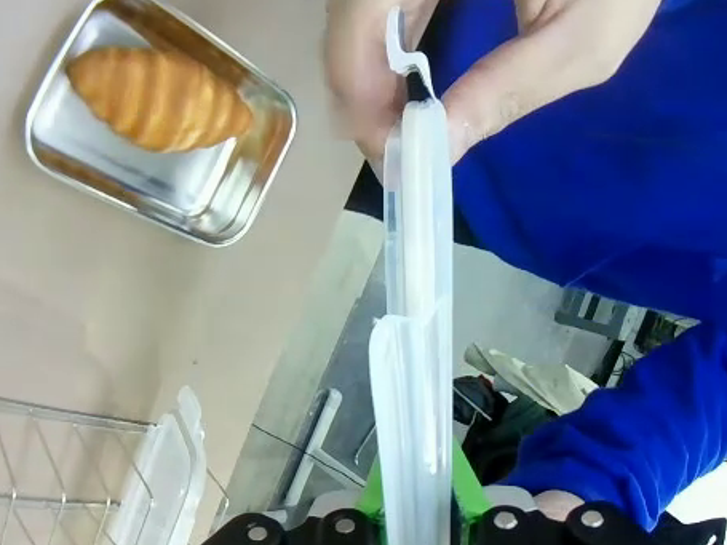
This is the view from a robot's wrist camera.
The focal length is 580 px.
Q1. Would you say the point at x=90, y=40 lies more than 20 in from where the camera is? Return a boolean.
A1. false

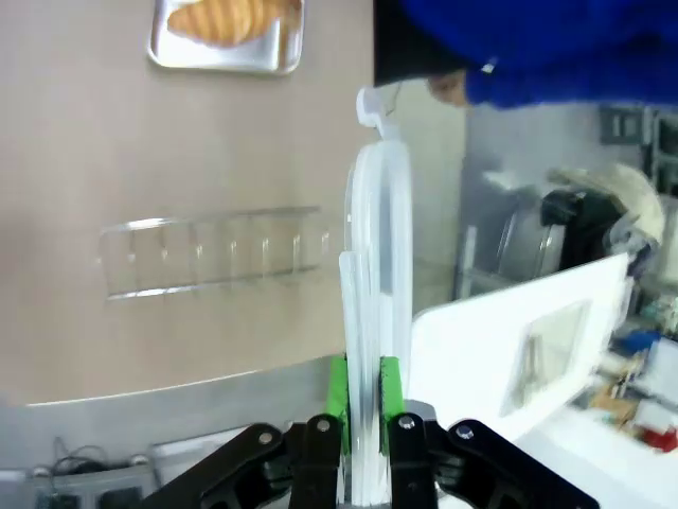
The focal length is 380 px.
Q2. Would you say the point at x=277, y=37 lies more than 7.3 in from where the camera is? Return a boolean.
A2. true

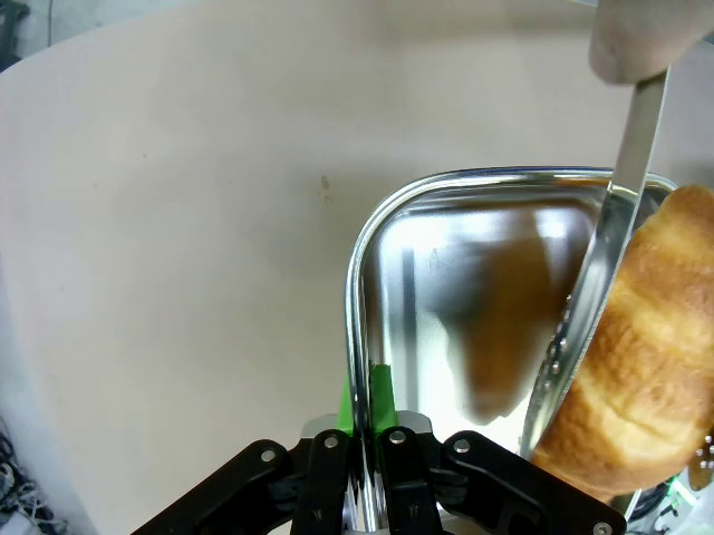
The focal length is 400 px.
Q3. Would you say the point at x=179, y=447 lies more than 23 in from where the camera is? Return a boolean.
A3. false

